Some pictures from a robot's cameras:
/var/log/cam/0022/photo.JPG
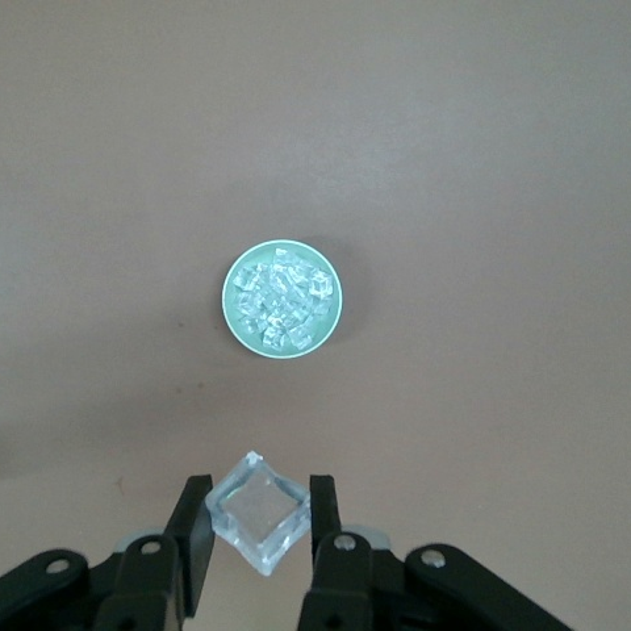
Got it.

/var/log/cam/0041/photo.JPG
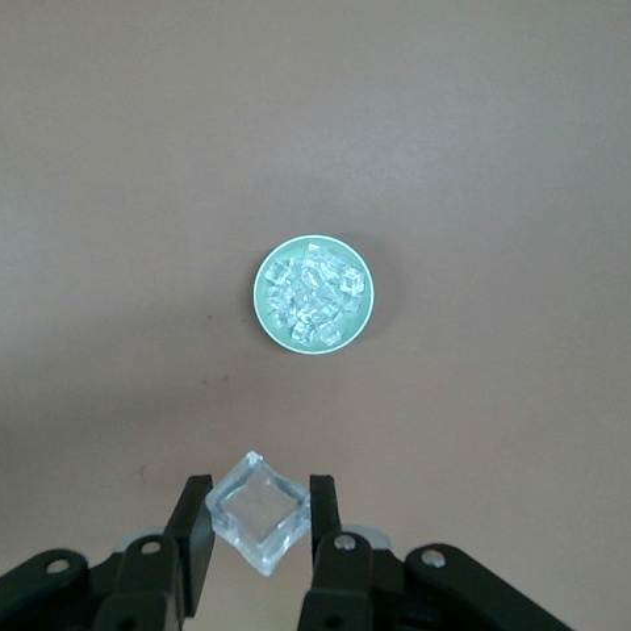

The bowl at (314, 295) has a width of fourteen centimetres.
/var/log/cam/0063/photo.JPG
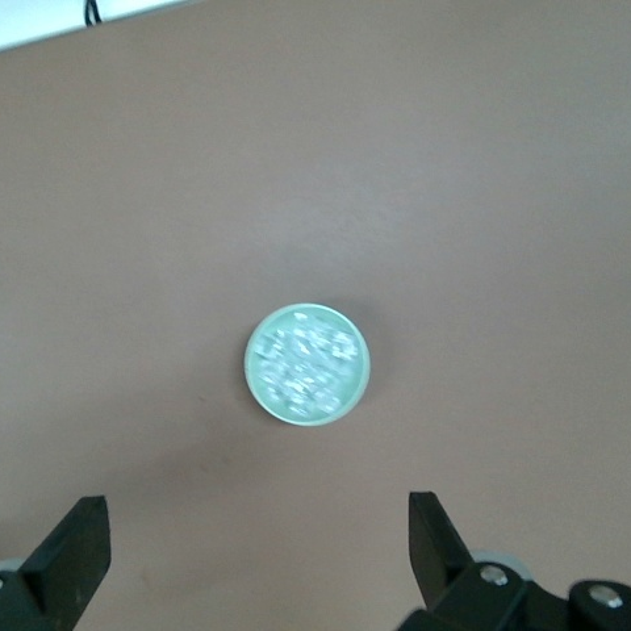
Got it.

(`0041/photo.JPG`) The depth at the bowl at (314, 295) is fifty-nine centimetres.
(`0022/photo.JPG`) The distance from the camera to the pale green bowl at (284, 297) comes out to fifty-nine centimetres.
